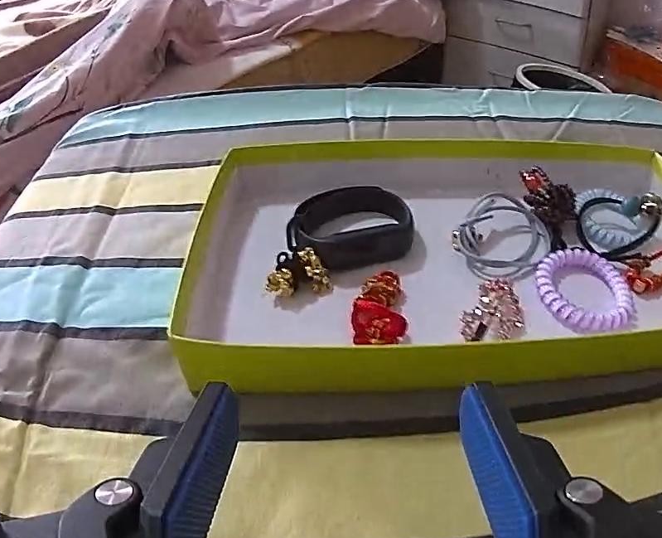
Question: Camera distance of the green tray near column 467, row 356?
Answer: roughly 7 inches

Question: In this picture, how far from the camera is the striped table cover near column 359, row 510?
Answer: roughly 7 inches

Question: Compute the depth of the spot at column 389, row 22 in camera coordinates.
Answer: roughly 41 inches

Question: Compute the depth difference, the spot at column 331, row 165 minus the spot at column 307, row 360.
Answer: roughly 4 inches

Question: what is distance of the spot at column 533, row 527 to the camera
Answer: roughly 3 inches

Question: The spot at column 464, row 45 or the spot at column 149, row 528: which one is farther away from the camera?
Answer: the spot at column 464, row 45

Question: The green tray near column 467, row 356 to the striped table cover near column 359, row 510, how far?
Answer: roughly 3 inches

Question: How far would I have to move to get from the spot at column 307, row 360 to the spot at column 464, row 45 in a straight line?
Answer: roughly 51 inches

